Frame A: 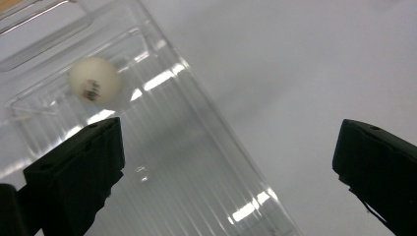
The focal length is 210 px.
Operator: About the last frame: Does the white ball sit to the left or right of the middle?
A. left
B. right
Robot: A
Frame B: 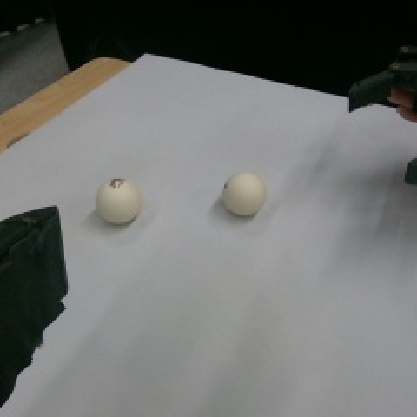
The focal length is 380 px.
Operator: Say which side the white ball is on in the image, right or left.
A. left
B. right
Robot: A
